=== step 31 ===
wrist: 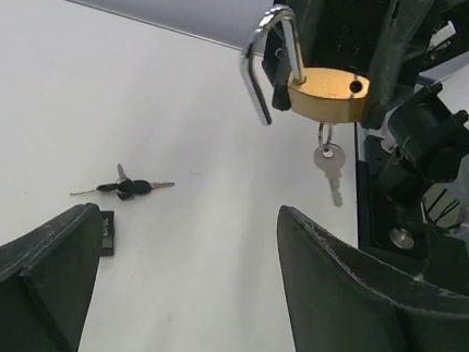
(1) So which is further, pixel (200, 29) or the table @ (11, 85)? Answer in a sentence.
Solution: Of pixel (200, 29) and the table @ (11, 85), the camera is farther from pixel (200, 29).
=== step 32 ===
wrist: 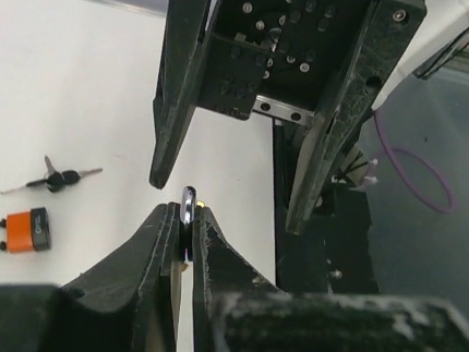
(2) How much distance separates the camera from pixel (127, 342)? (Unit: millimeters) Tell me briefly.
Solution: The camera is separated from pixel (127, 342) by 50 millimetres.
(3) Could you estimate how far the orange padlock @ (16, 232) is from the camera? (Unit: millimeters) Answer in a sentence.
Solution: Seen from the camera, the orange padlock @ (16, 232) lies at a depth of 438 millimetres.
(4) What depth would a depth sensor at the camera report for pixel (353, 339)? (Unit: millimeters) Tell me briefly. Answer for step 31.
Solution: Pixel (353, 339) sits 74 millimetres from the camera.
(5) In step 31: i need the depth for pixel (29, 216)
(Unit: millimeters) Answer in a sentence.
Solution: The estimated depth of pixel (29, 216) from the camera is 433 millimetres.
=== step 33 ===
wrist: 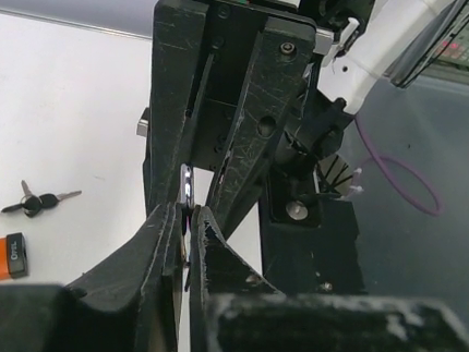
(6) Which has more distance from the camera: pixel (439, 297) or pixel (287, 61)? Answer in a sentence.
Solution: In terms of distance to the camera, between pixel (287, 61) and pixel (439, 297) the larger belongs to pixel (439, 297).
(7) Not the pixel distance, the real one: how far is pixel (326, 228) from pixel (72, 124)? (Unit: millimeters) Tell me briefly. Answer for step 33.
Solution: The straight-line distance between pixel (326, 228) and pixel (72, 124) is 373 millimetres.
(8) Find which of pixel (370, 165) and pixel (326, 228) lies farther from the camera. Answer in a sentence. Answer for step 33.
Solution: Comparing pixel (370, 165) with pixel (326, 228), the object at greater depth is pixel (370, 165).
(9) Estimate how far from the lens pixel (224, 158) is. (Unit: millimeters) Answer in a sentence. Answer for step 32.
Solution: The distance from the camera to pixel (224, 158) comes out to 595 millimetres.
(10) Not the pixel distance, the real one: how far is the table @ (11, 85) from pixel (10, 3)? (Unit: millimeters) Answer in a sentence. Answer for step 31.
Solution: The direct distance between the table @ (11, 85) and pixel (10, 3) works out to 212 millimetres.
